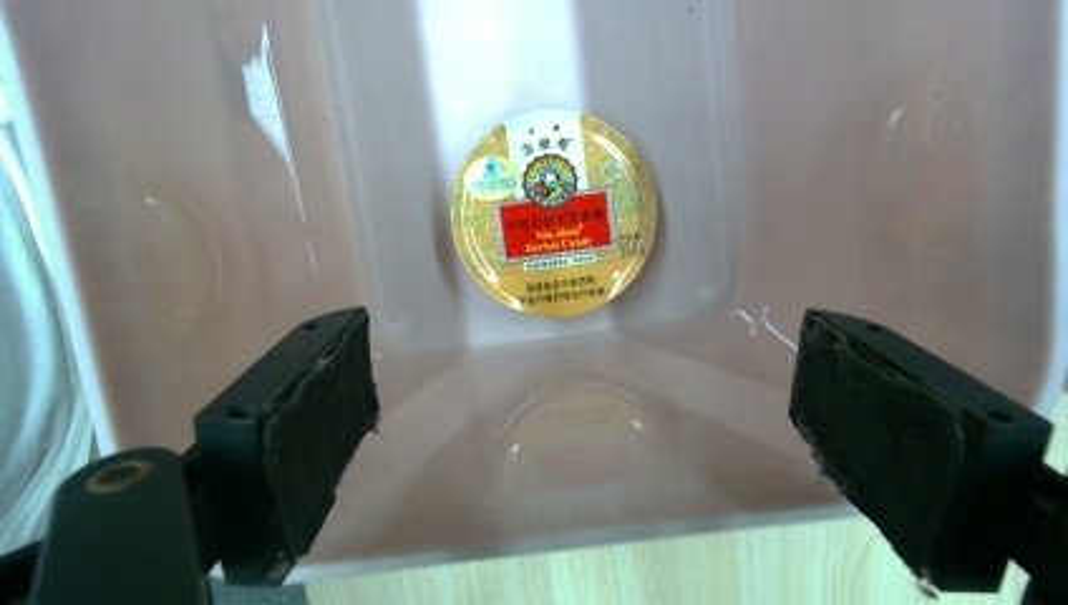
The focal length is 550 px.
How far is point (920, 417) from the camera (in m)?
0.068
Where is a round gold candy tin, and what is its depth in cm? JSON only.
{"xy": [555, 192], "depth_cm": 18.2}
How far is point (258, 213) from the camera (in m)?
0.204
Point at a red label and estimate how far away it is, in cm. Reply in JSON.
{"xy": [573, 228], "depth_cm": 18.4}
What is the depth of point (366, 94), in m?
0.197
